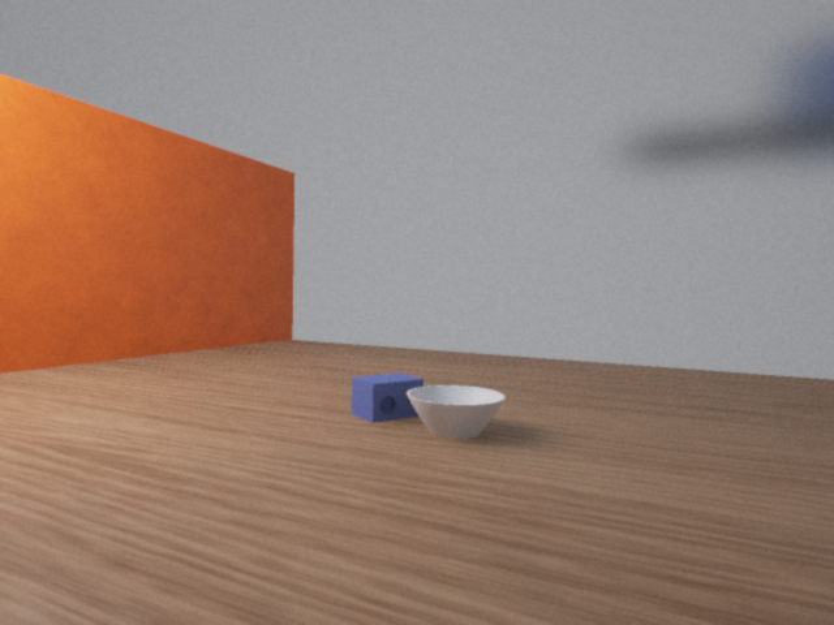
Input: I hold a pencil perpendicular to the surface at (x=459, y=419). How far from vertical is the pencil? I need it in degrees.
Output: 57 deg.
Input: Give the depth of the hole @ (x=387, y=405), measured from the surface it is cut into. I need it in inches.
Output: 0.4 inches.
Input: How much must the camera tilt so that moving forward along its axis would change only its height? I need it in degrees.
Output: 88 deg.
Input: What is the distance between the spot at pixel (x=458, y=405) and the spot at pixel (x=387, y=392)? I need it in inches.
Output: 4.4 inches.
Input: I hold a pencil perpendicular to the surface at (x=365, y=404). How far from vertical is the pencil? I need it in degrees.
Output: 90 deg.
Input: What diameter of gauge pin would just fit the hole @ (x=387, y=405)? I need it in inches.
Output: 0.8 inches.
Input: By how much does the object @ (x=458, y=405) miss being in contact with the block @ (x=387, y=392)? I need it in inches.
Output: 0.9 inches.
